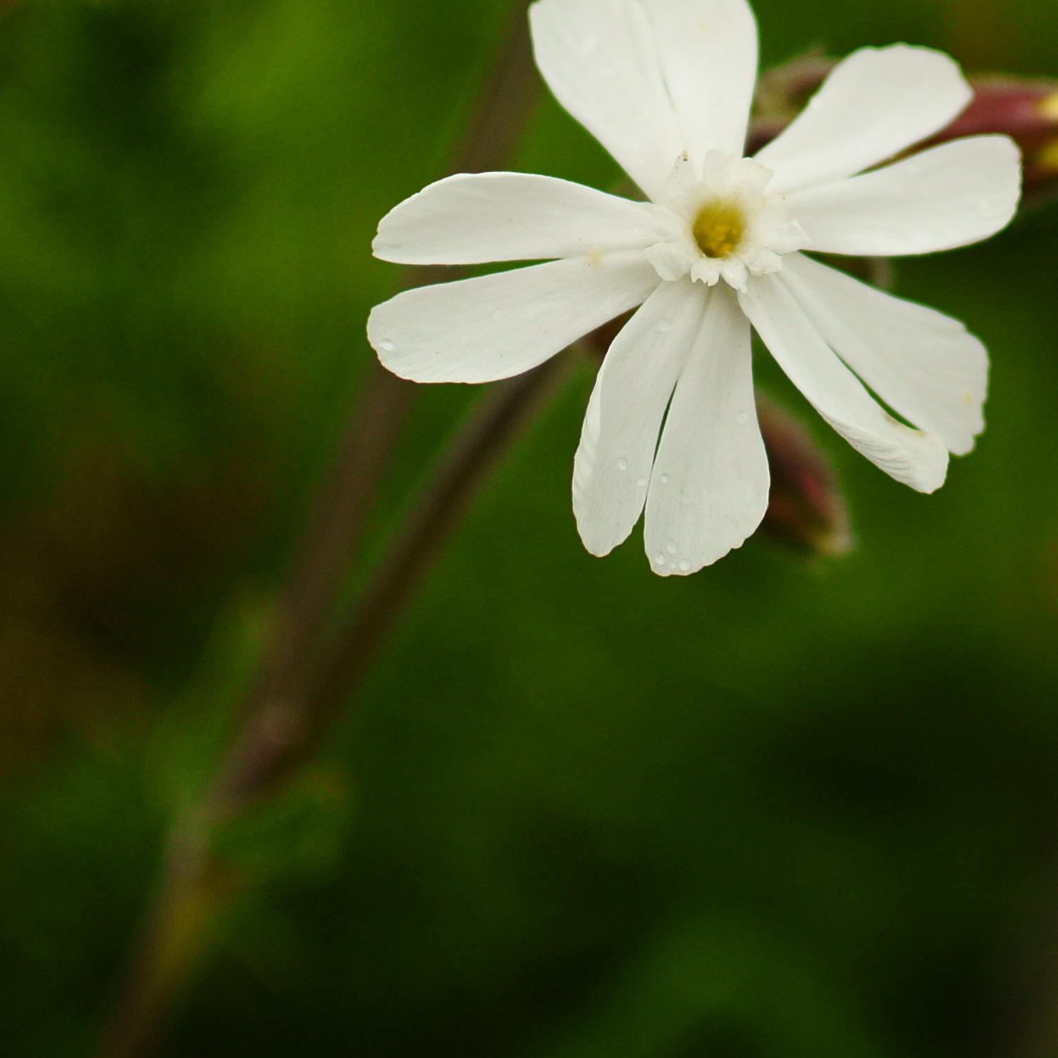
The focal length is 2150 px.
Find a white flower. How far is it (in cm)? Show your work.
Position in the image: (711, 261)
Edges: (375, 309), (1009, 218)
Span in the image = √((1009 - 375)² + (309 - 218)²) = 640 px
Actual span ≈ 2.5 cm
Depth = focal length × actual span / span in the image = 2150 × 2.5 / 640 = 8.4 cm
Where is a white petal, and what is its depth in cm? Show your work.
Position in the image: (513, 220)
Edges: (381, 226), (665, 218)
Span in the image = √((665 - 381)² + (226 - 218)²) = 284 px
Actual span ≈ 1.1 cm
Depth = focal length × actual span / span in the image = 2150 × 1.1 / 284 = 8.3 cm
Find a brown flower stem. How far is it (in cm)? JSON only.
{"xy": [365, 451], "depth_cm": 11.4}
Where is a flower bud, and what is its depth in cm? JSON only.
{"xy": [1035, 120], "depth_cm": 9.6}
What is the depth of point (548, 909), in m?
0.15
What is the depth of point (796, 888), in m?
0.16
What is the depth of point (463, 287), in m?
0.08
